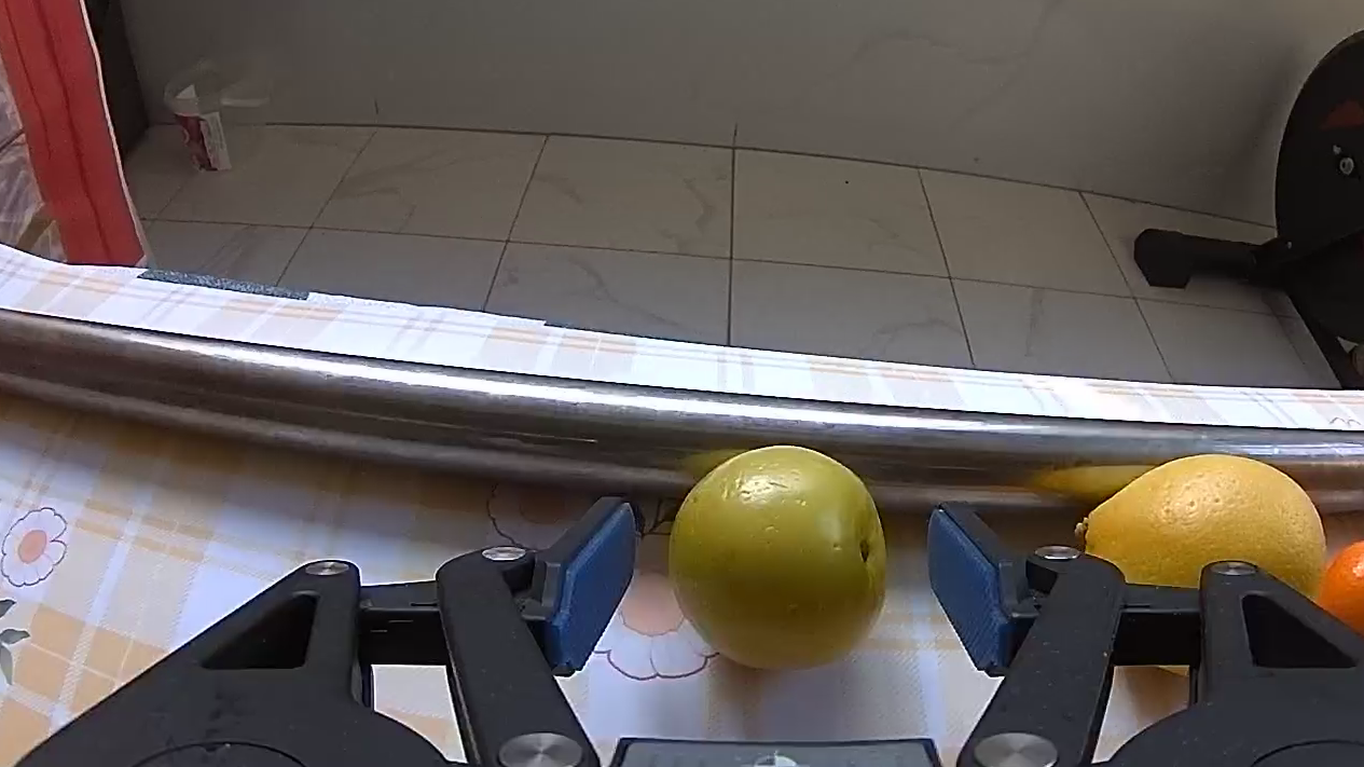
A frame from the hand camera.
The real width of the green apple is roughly 4.5cm.
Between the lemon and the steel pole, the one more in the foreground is the lemon.
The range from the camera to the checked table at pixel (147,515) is 16.4cm.
